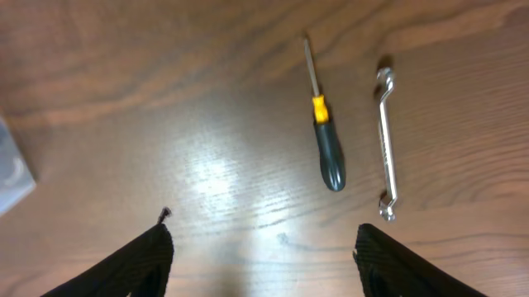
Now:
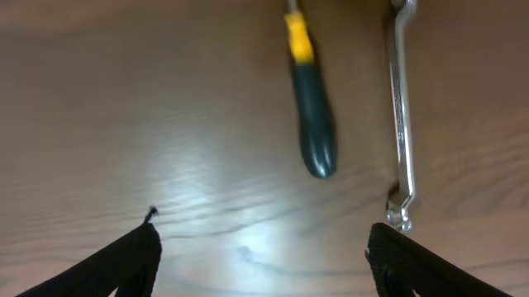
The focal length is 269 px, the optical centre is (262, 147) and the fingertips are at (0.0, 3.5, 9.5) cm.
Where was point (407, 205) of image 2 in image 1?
[392, 204]
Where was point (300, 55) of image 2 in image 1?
[320, 118]
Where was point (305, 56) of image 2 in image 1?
[323, 119]
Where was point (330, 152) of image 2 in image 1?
[340, 176]
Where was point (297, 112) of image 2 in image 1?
[318, 150]
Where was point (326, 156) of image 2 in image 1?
[338, 178]
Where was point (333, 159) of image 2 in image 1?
[343, 179]
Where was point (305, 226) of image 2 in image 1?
[324, 219]
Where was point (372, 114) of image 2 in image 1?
[367, 149]
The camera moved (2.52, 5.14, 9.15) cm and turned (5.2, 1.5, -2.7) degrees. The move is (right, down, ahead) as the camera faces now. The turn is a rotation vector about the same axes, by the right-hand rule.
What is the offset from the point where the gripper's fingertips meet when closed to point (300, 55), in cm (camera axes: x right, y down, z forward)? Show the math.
In image 1: (320, 118)
Lens distortion: small
Without the rotation = (320, 118) rotated by (-5.2, -1.5, 2.7) degrees = (313, 145)
Parallax in y = 145 - 55 = 90 px
Pixels from centre = 145 - 147 = -2 px
Depth = (focal length · move down - pixels from centre · move ahead) / parallax = (269 · 5.14 - (-2) · 9.15) / 90 = (1382.66 - (-18.3)) / 90 = 1400.96 / 90 = 15.6 cm
Right of the camera = (x - centre x) · depth / focal length = (300 - 262) · 15.6 / 269 = 2.2 cm
Down from the camera = (y - centre y) · depth / focal length = (55 - 147) · 15.6 / 269 = -5.3 cm
Offset = (right, down, depth) - fingertips = (2.2, -5.3, 15.6) - (0.0, 3.5, 9.5) = (2.2, -8.8, 6.1) cm
Between the fingers? no
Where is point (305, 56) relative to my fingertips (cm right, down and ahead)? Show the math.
In image 1: (323, 119)
Lens distortion: small
Without the rotation = (323, 119) rotated by (-5.2, -1.5, 2.7) degrees = (316, 146)
Parallax in y = 146 - 56 = 90 px
Pixels from centre = 146 - 147 = -1 px
Depth = (focal length · move down - pixels from centre · move ahead) / parallax = (269 · 5.14 - (-1) · 9.15) / 90 = (1382.66 - (-9.15)) / 90 = 1391.81 / 90 = 15.5 cm
Right of the camera = (x - centre x) · depth / focal length = (305 - 262) · 15.5 / 269 = 2.5 cm
Down from the camera = (y - centre y) · depth / focal length = (56 - 147) · 15.5 / 269 = -5.2 cm
Offset = (right, down, depth) - fingertips = (2.5, -5.2, 15.5) - (0.0, 3.5, 9.5) = (2.5, -8.7, 6.0) cm
Between the fingers? no
